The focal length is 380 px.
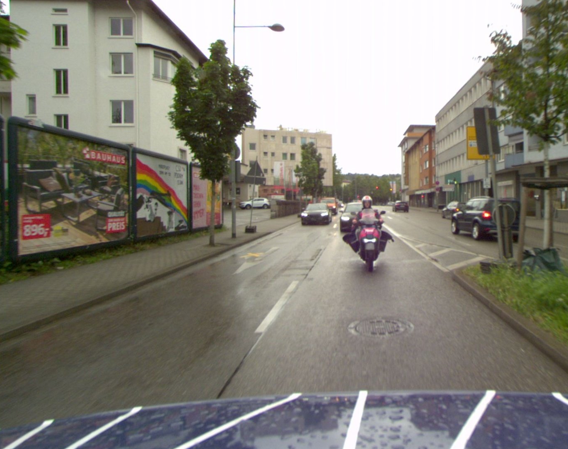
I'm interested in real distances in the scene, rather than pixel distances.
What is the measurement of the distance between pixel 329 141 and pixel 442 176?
3159 centimetres

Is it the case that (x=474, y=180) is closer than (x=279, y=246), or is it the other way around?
(x=279, y=246)

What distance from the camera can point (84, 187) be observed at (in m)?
10.4

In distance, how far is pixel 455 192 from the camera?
45.8 meters

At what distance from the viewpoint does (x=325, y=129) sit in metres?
77.4

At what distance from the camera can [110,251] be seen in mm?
11354

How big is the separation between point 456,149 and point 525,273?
4371 cm

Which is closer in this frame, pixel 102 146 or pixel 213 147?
pixel 102 146

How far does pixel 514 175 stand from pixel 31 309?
102ft

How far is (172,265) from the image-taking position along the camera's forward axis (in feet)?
34.9

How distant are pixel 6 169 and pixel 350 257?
7796mm

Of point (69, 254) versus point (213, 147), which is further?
point (213, 147)

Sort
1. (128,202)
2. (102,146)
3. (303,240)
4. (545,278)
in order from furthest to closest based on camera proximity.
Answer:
(303,240)
(128,202)
(102,146)
(545,278)

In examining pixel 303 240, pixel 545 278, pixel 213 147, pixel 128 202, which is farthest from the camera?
pixel 303 240

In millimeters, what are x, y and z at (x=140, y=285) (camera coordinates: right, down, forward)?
(-2746, 1198, 8591)

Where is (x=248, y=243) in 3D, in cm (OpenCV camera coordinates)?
(-117, 74, 1566)

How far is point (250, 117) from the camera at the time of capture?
44.1 ft

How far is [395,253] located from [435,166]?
166ft

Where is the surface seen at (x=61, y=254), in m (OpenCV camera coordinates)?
(-4.74, 0.64, 9.78)

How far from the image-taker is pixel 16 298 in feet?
24.9

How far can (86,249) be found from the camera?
10.5 metres

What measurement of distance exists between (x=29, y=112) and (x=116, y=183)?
29.8 m

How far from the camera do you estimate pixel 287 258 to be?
11588mm
